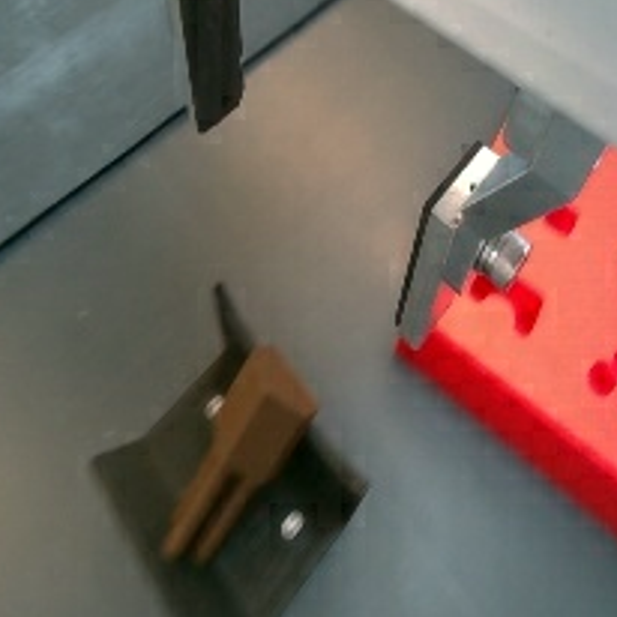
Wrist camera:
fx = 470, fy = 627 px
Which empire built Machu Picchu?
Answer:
The Inca Empire built Machu Picchu.
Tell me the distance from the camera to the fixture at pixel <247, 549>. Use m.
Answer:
0.28
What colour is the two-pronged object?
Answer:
Brown
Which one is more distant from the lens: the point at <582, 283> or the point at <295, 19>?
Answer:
point at <295, 19>
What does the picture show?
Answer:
A brown two-pronged piece sits in a dark holder on a grey surface, with a red board with cutouts and gripper fingers nearby.
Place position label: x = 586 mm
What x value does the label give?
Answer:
586 mm
